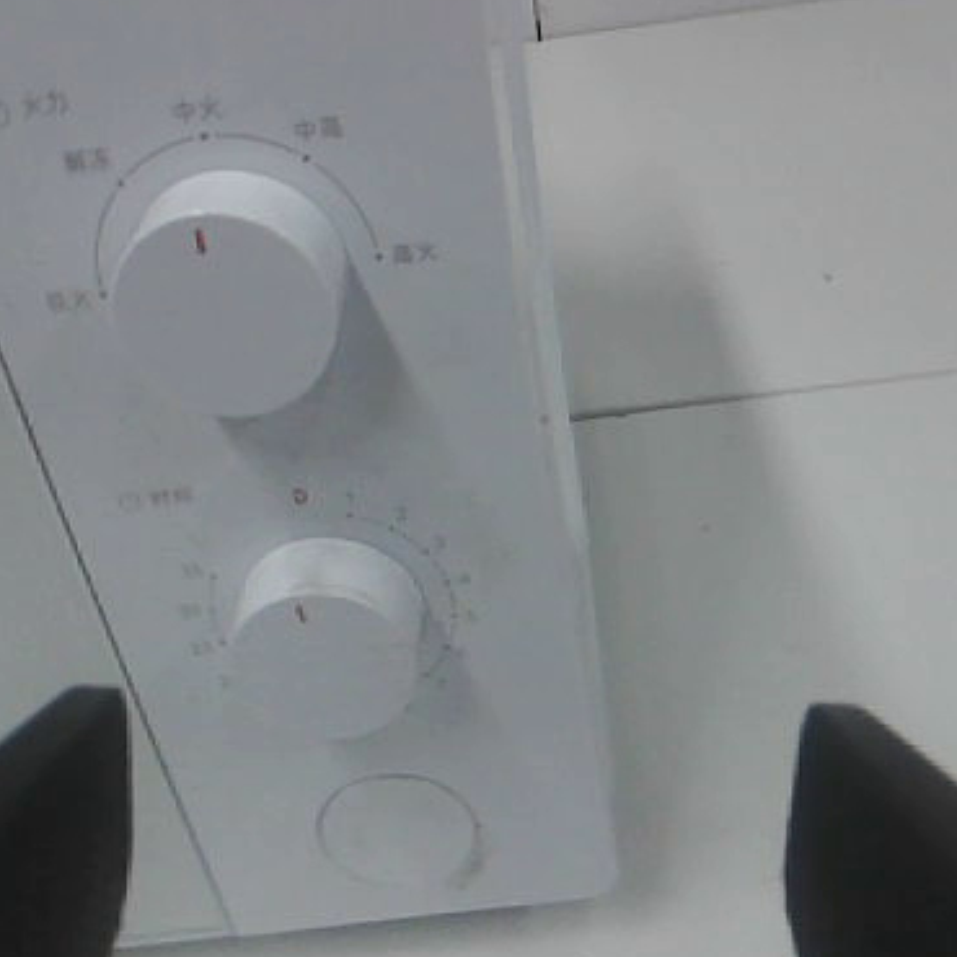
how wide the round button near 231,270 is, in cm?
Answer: 3.5 cm, roughly.
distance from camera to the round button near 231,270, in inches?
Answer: Depth: 8.0 in.
